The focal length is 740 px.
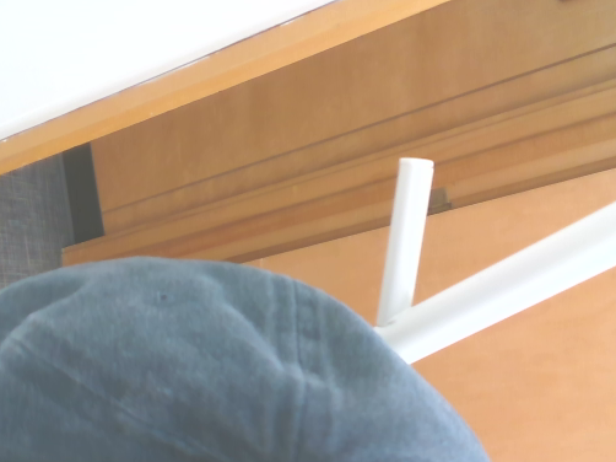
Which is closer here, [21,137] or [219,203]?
[21,137]

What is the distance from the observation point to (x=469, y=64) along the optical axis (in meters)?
1.550

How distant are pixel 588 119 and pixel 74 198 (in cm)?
110.4

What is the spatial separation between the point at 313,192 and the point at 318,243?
0.128 meters

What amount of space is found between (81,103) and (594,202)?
1096 mm

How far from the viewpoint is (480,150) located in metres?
1.520

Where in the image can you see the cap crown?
(194, 417)

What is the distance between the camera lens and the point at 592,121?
1456 mm

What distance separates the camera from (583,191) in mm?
1395

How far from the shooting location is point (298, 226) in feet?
5.265

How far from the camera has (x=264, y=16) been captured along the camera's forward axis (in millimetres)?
482

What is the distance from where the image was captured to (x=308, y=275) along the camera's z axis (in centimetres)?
153.2

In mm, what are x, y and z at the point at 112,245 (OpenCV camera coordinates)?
(-431, 31, 1625)

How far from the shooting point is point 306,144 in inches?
64.66

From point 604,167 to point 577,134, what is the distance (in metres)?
0.082

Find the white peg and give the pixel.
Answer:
(404, 238)

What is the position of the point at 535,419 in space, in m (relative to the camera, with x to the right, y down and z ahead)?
(0.449, 0.373, 1.484)
